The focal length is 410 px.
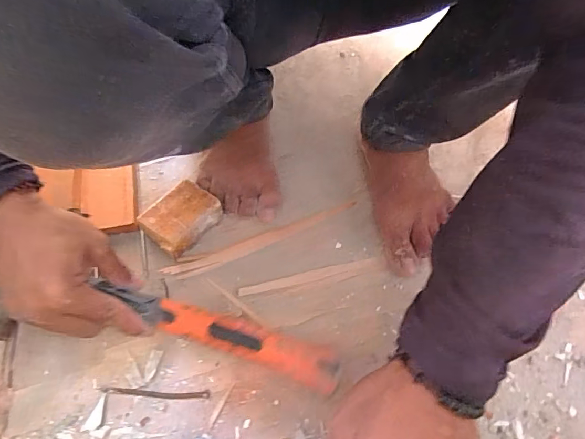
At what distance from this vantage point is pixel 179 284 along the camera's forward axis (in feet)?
1.404

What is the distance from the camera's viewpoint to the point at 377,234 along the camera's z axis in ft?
1.503

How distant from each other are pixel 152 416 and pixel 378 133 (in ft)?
1.145

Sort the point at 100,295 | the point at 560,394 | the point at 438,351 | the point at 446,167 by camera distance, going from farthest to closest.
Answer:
the point at 446,167 > the point at 560,394 > the point at 100,295 > the point at 438,351

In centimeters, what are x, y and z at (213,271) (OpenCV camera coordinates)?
(-8.4, 5.5, 43.8)

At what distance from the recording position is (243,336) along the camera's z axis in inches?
13.76

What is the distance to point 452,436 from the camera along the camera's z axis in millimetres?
248

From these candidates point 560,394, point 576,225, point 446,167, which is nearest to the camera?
point 576,225

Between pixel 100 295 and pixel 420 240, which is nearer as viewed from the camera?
pixel 100 295

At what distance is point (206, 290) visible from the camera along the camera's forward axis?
0.428m

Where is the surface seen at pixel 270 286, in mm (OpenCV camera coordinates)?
(-23, 70, 427)

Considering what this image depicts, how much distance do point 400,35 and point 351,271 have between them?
0.379 metres

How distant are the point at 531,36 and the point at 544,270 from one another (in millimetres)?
190

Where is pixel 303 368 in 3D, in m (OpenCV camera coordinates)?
(0.009, 0.122, 0.341)

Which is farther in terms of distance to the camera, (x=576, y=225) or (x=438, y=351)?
(x=438, y=351)

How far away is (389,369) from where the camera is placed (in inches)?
10.41

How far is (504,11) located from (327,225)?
254mm

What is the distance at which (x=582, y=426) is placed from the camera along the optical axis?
36.8 centimetres

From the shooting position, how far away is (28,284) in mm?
303

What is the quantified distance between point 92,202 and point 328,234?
10.33 inches

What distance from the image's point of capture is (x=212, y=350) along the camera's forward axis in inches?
15.37

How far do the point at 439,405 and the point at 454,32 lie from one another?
0.308 m

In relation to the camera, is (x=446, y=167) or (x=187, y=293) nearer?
(x=187, y=293)
